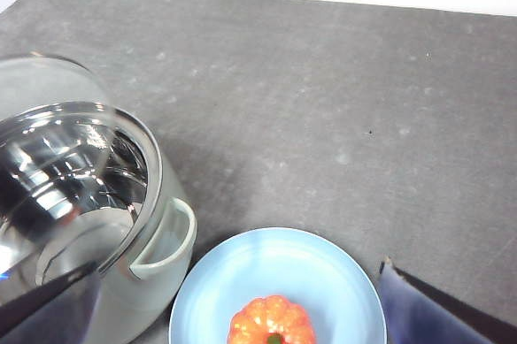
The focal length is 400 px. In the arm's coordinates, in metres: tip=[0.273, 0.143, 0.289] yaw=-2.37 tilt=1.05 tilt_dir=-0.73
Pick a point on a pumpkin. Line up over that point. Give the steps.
Pumpkin: pixel (271, 340)
Where the gripper would land: below the picture
Error right in the picture ≈ 0.004 m
Error up in the picture ≈ 0.049 m
Picture right, in the arm's axes = (cos(yaw), sin(yaw)) = (cos(-2.37), sin(-2.37)) = (-0.717, -0.697)
Picture up, in the arm's axes = (-sin(yaw), cos(yaw)) = (0.697, -0.717)
Move = error right × picture right + error up × picture up = 0.004 × (-0.717, -0.697) + 0.049 × (0.697, -0.717) = (0.031, -0.038) m
Goal = tip + move = (0.273, 0.143) + (0.031, -0.038) = (0.304, 0.105) m
Length of the move = √(0.031² + (-0.038)²) = 0.049 m
Lined up before moving (within 0.02 m)? 0.049 ≥ 0.02, so no
